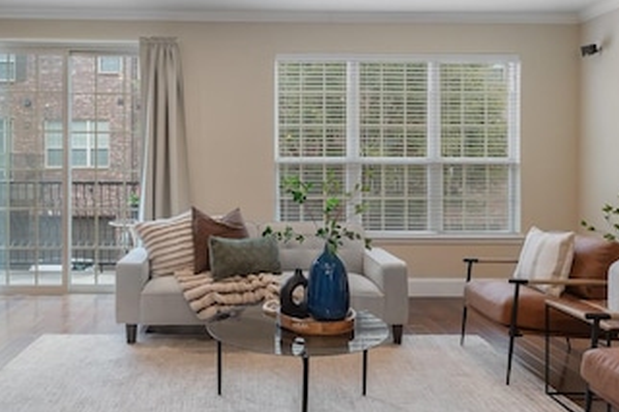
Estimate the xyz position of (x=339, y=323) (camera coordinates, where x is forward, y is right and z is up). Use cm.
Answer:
(282, 13, -56)

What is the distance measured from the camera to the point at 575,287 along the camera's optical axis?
398 centimetres

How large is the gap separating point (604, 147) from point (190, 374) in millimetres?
4238

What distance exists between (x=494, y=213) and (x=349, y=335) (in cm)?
353

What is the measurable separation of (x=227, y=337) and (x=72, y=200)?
3293 millimetres

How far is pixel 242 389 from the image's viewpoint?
3156 millimetres

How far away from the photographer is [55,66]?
524cm

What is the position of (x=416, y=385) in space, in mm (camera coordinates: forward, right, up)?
(3362, 584, -1005)

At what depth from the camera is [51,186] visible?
208 inches

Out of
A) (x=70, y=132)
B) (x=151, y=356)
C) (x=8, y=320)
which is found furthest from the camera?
(x=70, y=132)

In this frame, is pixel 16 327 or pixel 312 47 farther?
pixel 312 47

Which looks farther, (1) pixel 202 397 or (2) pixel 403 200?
(2) pixel 403 200

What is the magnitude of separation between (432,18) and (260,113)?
1879 millimetres

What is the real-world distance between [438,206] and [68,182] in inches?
142

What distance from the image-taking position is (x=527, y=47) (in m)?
5.74

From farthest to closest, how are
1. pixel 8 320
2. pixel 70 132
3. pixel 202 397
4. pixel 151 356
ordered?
pixel 70 132 → pixel 8 320 → pixel 151 356 → pixel 202 397

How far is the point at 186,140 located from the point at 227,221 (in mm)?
1274

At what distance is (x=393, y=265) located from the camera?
4.07 meters

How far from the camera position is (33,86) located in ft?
17.1

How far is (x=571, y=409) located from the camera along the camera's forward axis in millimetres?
3155

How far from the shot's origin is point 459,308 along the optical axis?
5299 millimetres

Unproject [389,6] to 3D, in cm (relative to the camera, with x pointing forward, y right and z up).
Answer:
(528, 71, 183)
